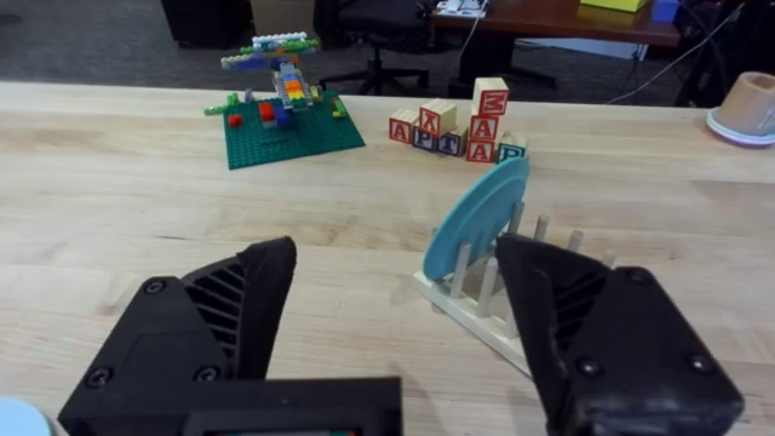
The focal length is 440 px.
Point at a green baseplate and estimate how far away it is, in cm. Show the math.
Location: (319, 133)
Endpoints: (226, 138), (349, 116)
Apparent size = sqrt((349 - 226)^2 + (138 - 116)^2) = 125 px
Actual size ≈ 15.7 cm
Distance = focal length * actual size / apparent size = 440 * 15.7 / 125 = 55.3 cm
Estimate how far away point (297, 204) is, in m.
0.454
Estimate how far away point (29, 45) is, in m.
3.204
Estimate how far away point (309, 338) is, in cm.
33.1
